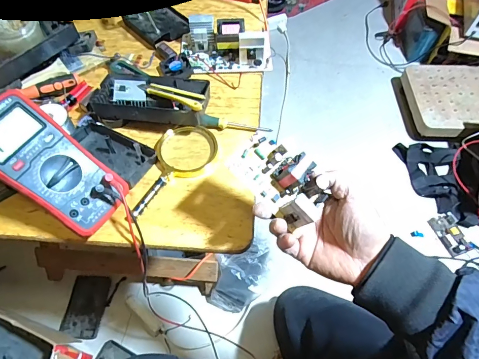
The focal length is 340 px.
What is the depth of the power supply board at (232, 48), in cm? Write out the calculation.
Edge pixels: (181, 44), (269, 44)
Real size ≈ 16.2 cm
Apparent size = 269 − 181 = 88 px
Depth = focal length × real size / apparent size = 340 × 16.2 / 88 = 62.6 cm
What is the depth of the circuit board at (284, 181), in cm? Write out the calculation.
Edge pixels: (253, 134), (311, 222)
Real size ≈ 11.5 cm
Apparent size = √((311 − 253)² + (222 − 134)²) = 105 px
Depth = focal length × real size / apparent size = 340 × 11.5 / 105 = 37.2 cm
